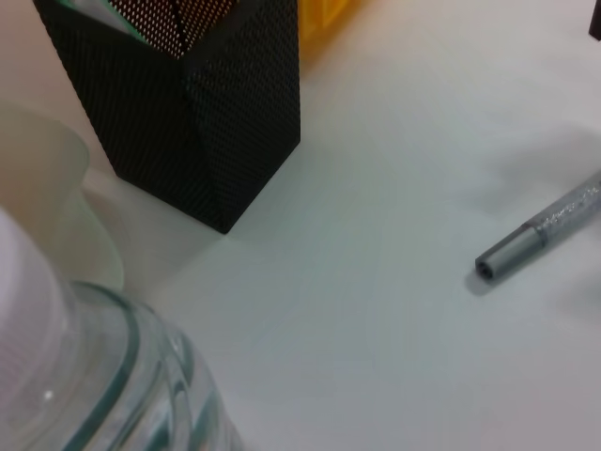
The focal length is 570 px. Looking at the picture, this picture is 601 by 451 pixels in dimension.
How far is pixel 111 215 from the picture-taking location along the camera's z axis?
0.933 ft

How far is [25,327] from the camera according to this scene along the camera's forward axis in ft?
0.247

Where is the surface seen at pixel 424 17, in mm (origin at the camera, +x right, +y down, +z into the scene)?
(81, -130, 356)

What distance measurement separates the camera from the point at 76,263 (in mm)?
233

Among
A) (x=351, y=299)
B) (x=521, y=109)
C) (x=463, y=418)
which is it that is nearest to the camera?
(x=463, y=418)

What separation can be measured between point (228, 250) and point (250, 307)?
0.104 feet

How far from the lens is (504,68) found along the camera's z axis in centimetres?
33.1

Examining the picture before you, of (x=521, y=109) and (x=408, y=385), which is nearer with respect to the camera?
(x=408, y=385)

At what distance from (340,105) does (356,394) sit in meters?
0.160

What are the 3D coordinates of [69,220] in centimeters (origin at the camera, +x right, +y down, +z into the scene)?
(-9.3, -0.3, 23.9)

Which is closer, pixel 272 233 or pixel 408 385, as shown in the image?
pixel 408 385

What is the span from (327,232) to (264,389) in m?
0.081

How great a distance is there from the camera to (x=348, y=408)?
0.764 ft

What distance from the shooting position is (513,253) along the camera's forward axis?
255mm

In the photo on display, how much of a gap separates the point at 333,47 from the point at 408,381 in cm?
20.3

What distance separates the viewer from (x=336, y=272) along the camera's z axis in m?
0.265

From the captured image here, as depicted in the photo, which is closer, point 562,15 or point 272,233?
point 272,233

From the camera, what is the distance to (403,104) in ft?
1.045

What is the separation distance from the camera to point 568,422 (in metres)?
0.228

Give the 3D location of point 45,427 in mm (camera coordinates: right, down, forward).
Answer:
(-38, 31, 89)

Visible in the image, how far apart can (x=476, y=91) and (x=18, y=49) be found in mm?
271

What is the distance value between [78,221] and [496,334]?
18.1 centimetres

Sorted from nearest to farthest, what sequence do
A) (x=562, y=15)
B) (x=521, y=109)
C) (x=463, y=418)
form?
(x=463, y=418)
(x=521, y=109)
(x=562, y=15)
